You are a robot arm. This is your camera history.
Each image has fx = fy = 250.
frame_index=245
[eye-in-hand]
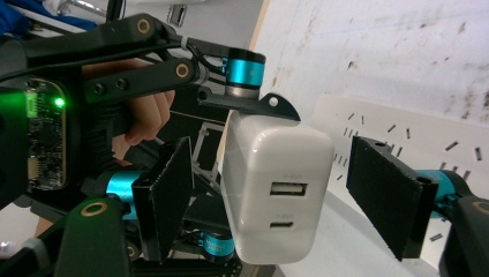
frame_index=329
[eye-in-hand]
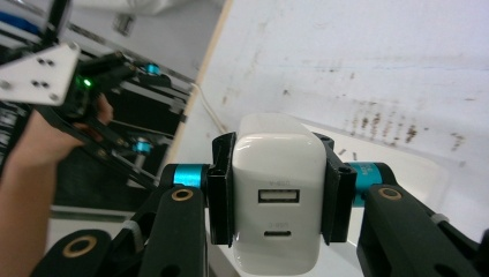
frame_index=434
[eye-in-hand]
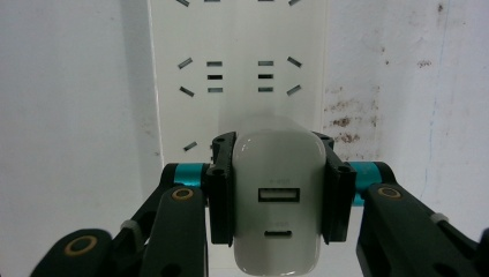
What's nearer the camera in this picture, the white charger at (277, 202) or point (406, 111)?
The white charger at (277, 202).
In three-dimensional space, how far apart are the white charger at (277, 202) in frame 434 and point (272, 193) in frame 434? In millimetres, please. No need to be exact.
Around 4 mm.
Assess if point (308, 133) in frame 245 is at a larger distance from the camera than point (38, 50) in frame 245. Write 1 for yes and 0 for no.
0
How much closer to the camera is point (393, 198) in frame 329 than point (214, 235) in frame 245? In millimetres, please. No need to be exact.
24 mm.
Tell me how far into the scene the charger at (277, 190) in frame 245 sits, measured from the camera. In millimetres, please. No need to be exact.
Around 63 mm.
